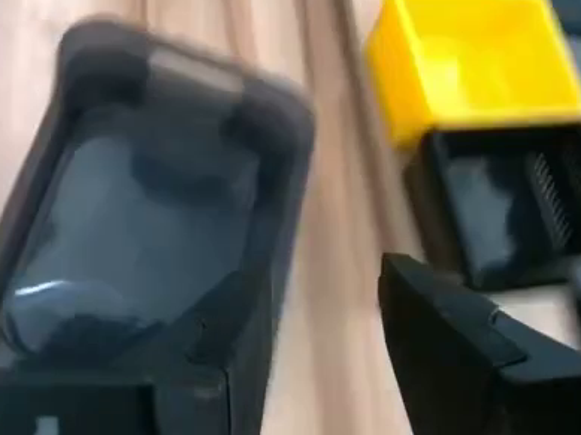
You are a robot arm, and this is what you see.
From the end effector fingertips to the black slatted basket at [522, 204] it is 13.9 in.
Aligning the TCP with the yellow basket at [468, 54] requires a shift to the right.
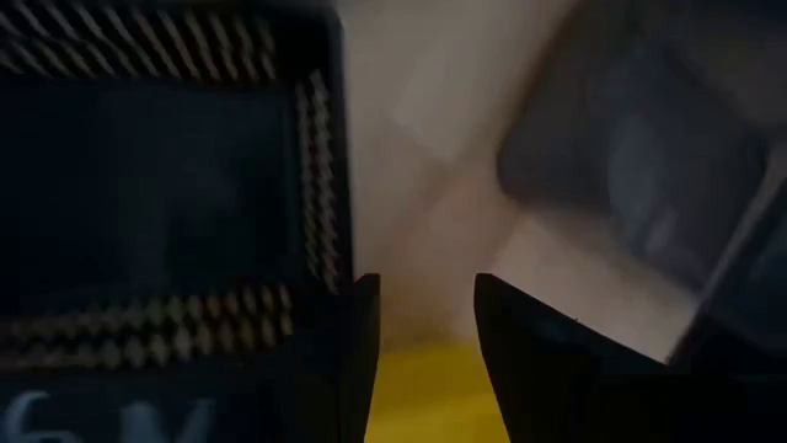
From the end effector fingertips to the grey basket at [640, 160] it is 7.5 in.
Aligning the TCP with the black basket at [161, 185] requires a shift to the left.
